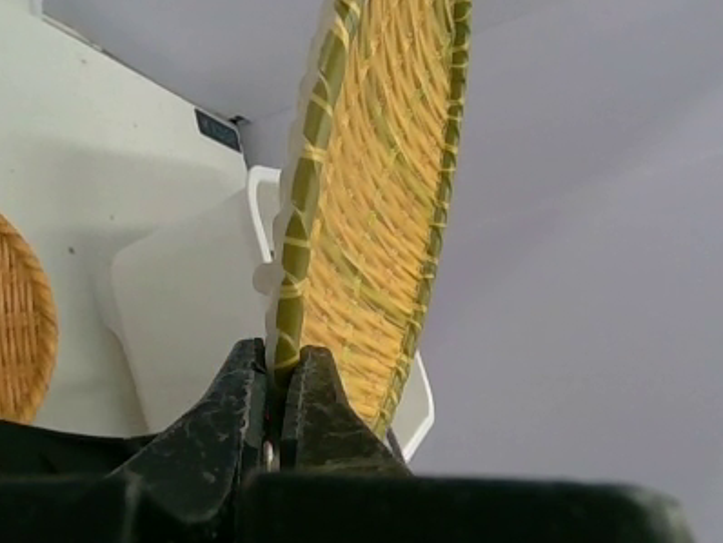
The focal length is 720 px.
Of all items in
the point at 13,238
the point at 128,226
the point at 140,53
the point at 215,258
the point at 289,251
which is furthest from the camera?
the point at 140,53

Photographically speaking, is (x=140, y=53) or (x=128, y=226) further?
(x=140, y=53)

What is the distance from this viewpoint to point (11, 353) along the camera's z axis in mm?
443

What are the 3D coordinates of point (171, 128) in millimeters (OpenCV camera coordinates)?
(-212, -160, 784)

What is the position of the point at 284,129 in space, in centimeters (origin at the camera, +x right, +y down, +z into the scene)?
(-11.0, -20.0, 100.8)

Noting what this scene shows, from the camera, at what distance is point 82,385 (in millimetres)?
520

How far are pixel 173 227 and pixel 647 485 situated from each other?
2.052ft

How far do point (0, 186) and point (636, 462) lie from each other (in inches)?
28.77

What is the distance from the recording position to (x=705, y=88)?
845 mm

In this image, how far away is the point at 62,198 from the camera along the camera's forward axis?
56.7 cm

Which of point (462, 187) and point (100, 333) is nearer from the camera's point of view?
point (100, 333)

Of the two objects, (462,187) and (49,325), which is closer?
(49,325)

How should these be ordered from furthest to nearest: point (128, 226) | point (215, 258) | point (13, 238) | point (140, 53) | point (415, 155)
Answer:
point (140, 53) → point (128, 226) → point (215, 258) → point (13, 238) → point (415, 155)

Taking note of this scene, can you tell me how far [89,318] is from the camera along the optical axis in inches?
21.68

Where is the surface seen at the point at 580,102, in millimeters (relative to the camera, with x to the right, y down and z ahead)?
(266, -207, 892)

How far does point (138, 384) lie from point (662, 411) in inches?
23.49

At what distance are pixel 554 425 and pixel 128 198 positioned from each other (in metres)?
0.562

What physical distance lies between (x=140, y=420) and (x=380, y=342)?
39.1 centimetres

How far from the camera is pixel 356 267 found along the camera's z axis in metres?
0.209

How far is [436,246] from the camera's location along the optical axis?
0.880 feet

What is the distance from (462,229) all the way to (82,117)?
49.1 centimetres

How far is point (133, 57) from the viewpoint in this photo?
30.89 inches

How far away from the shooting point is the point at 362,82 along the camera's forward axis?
0.588ft
